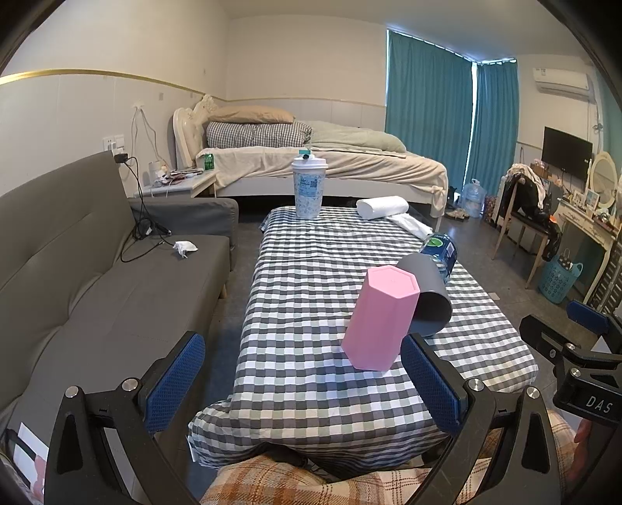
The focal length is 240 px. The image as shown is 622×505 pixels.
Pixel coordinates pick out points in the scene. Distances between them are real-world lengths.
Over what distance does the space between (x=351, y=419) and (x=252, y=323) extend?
16.0cm

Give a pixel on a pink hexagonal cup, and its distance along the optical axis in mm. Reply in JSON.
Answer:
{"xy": [379, 319], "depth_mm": 195}

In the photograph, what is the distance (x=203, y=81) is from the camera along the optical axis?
66.48 inches

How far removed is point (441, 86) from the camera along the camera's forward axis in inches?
92.04

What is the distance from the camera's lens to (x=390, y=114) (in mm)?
2648

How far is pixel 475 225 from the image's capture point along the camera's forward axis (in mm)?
2172

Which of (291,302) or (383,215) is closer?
(291,302)

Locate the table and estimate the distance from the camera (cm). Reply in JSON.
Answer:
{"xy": [311, 389], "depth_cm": 20.6}

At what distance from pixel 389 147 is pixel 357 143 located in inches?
13.39

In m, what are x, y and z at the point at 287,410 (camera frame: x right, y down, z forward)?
(-0.014, 0.129, 0.186)

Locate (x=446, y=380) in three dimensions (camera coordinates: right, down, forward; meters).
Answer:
(0.050, 0.039, 0.065)

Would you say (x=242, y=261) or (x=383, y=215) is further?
(x=242, y=261)

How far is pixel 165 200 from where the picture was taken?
917mm

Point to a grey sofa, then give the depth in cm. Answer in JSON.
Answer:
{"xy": [97, 291], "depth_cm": 59.2}

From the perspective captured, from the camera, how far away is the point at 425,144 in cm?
285.0

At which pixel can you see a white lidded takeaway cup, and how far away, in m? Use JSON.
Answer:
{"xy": [309, 188], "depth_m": 0.535}

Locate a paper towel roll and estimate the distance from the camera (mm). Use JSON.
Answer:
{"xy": [383, 207], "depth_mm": 577}

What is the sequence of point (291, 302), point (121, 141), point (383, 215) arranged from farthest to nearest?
point (121, 141), point (383, 215), point (291, 302)

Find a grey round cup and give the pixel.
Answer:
(428, 297)

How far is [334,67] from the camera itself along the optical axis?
2301 mm

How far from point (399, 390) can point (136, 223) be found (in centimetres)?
115.2

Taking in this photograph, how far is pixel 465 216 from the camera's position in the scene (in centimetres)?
228.6

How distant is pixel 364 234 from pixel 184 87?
1.98 m
